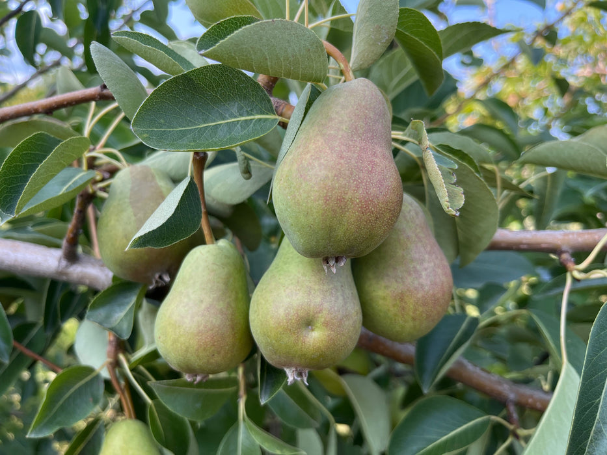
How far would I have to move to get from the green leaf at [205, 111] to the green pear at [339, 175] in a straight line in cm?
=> Approx. 7.5 cm
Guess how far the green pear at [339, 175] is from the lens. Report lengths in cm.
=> Approx. 34.9 cm
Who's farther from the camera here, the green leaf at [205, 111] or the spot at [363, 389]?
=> The spot at [363, 389]
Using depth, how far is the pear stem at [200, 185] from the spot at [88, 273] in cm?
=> Approx. 14.6 cm
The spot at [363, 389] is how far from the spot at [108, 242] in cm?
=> Approx. 24.0 cm
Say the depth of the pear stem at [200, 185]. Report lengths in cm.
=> Approx. 42.0 cm
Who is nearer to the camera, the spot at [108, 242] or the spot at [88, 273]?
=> The spot at [108, 242]
